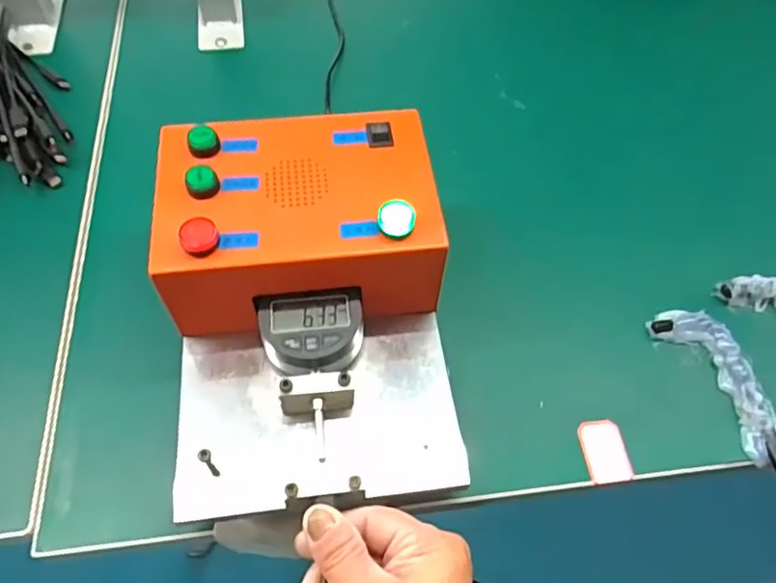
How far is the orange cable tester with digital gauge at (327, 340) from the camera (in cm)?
32.5
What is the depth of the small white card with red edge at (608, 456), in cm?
34.2
